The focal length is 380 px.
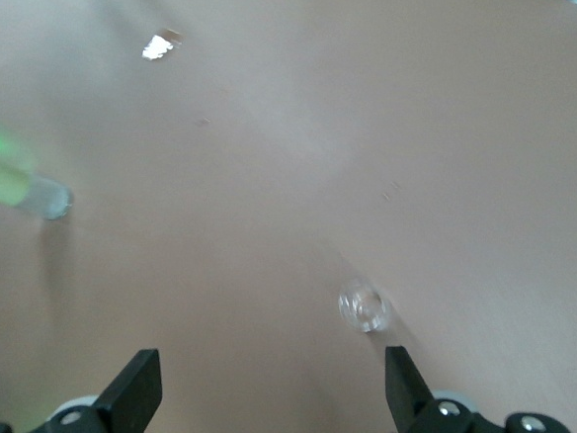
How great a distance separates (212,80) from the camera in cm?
71.4

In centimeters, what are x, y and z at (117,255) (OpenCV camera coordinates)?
(-29.7, 6.8, 67.0)

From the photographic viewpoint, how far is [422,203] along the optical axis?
18.83 inches

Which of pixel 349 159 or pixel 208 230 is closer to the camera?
pixel 349 159

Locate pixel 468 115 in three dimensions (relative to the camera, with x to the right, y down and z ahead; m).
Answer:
(0.235, -0.132, 0.489)

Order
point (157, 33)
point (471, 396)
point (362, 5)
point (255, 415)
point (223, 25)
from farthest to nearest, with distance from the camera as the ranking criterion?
point (157, 33) → point (223, 25) → point (362, 5) → point (255, 415) → point (471, 396)

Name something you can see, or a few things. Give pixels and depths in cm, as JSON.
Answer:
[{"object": "cup", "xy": [365, 306], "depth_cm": 46.7}]

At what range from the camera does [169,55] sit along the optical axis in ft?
2.608

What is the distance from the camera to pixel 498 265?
0.420m

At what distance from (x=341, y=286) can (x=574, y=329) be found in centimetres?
24.9

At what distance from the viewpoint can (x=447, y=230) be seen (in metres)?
0.455

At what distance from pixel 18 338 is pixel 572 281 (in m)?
0.863

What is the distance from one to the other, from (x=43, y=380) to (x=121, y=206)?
0.316 metres

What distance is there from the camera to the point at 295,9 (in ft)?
2.237

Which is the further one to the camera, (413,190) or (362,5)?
(362,5)

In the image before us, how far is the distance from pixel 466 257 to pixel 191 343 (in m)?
0.390

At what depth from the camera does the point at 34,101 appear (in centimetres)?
96.4

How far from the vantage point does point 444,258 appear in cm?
44.7
